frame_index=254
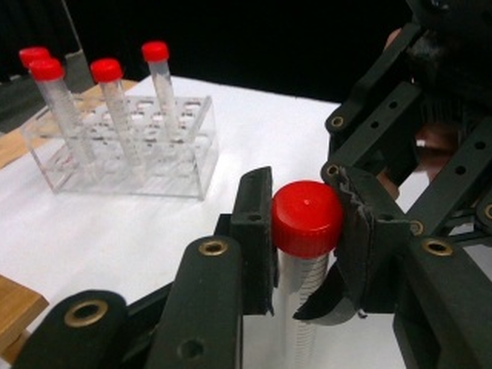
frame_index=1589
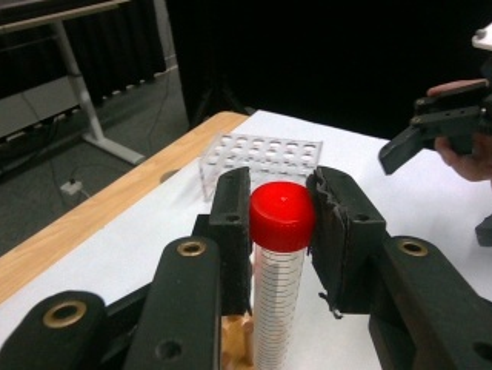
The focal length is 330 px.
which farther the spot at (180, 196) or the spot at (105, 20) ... spot at (105, 20)
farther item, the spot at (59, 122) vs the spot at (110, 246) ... spot at (59, 122)
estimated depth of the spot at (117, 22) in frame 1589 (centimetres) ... 221
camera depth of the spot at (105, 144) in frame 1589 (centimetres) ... 180
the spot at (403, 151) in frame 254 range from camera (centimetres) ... 14
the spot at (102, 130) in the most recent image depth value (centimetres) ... 201
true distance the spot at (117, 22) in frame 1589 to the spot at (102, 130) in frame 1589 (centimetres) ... 77
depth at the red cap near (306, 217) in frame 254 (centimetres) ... 8
